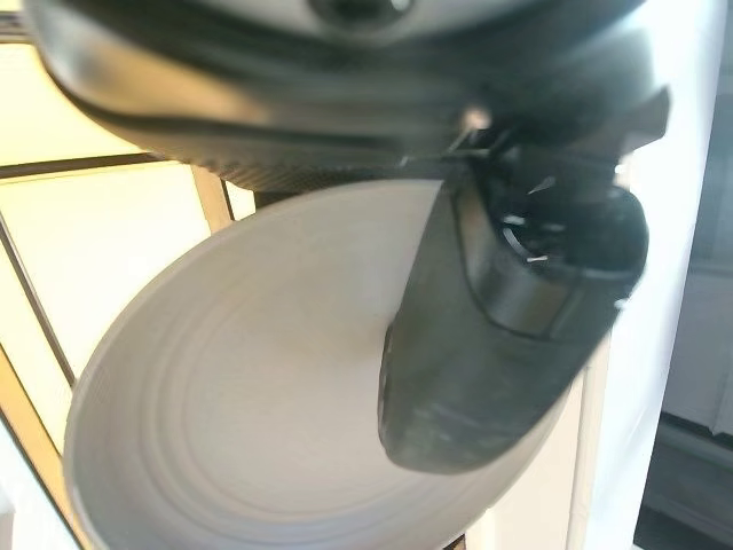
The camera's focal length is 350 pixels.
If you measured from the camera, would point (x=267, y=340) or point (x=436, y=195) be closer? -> point (x=436, y=195)
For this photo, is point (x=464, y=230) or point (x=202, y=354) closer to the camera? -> point (x=464, y=230)
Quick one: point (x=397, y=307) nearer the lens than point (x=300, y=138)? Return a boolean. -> false
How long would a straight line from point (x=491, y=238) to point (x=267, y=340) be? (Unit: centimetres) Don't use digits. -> eight centimetres
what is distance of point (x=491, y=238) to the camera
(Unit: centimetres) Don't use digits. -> seven centimetres
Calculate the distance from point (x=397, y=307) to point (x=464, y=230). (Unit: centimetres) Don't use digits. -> four centimetres
